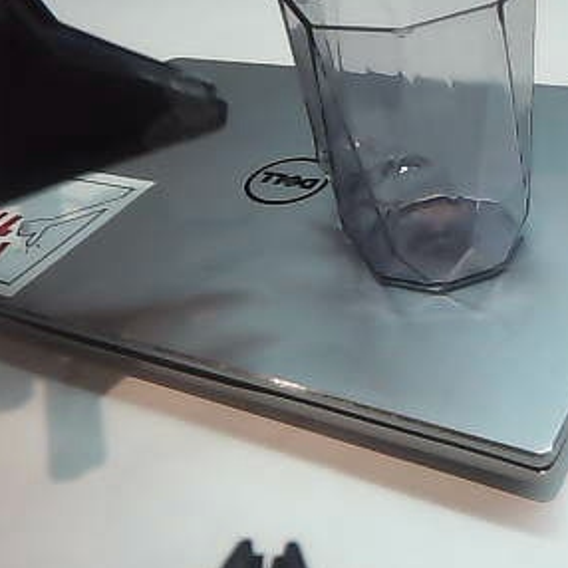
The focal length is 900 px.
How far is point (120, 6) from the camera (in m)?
0.734
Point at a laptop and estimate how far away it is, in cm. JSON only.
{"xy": [199, 261], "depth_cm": 36.3}
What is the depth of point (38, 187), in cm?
29.0
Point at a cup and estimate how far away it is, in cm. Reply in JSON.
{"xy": [412, 36], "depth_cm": 26.8}
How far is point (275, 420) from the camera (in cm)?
30.8
